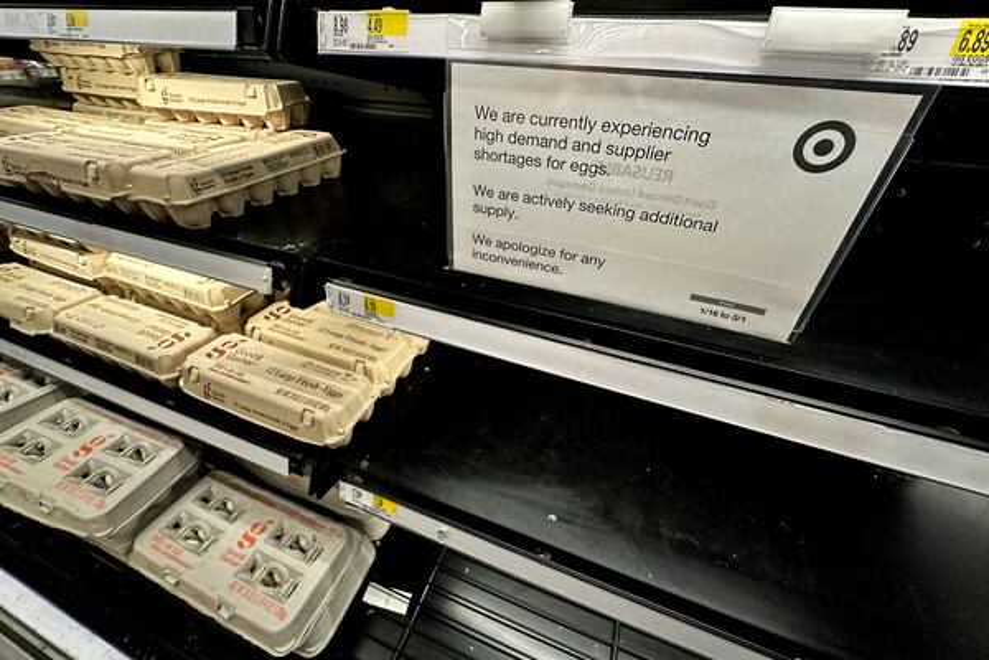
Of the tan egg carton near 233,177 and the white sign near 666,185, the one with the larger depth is the tan egg carton.
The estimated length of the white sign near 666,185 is 28.4 centimetres.
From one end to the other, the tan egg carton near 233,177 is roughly 23.5 centimetres.
